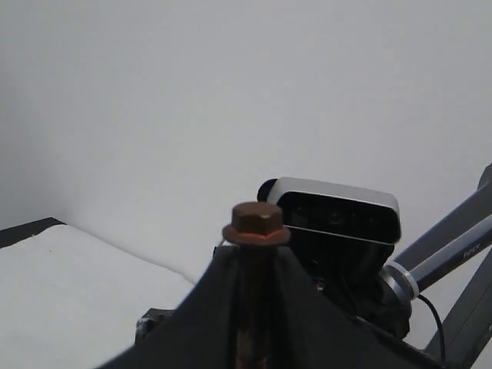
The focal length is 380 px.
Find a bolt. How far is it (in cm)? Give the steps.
Pixel: (255, 222)
Edge pixels: (229, 224), (283, 224)
Apparent size = 283 − 229 = 54 px
Actual size ≈ 1.6 cm
Distance from the camera = focal length × actual size / apparent size = 380 × 1.6 / 54 = 11.3 cm
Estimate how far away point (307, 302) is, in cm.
8.3
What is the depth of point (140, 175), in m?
0.725
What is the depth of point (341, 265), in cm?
22.7
